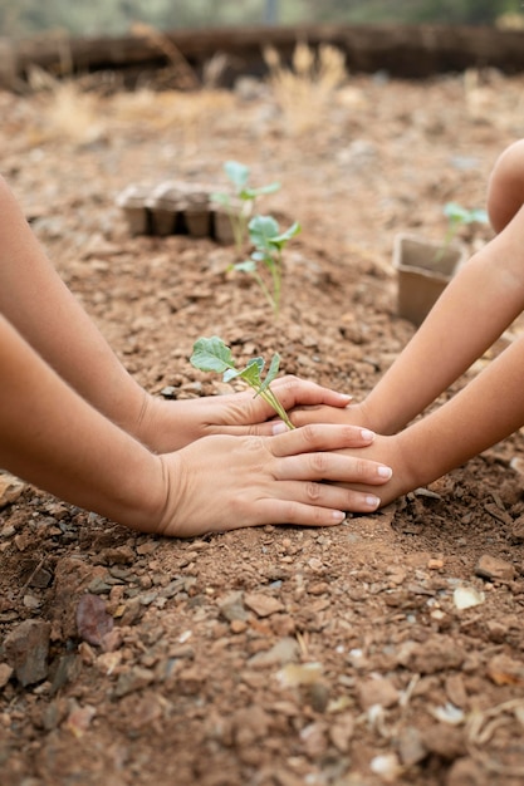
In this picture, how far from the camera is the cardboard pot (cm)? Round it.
114 centimeters
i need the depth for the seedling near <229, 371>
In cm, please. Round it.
89 centimeters
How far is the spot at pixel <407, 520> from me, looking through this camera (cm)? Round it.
89 centimeters
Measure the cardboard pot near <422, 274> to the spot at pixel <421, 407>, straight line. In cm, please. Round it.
25 centimeters
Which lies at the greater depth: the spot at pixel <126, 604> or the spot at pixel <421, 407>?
The spot at pixel <421, 407>
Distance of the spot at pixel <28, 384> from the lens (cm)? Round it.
74 centimeters
